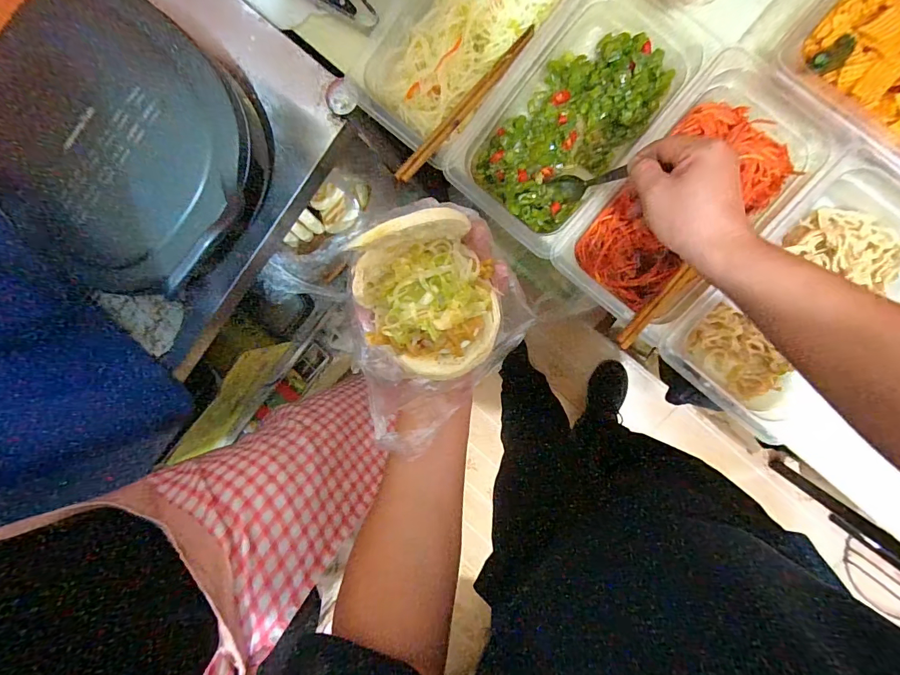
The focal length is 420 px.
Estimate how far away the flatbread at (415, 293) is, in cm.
30.6
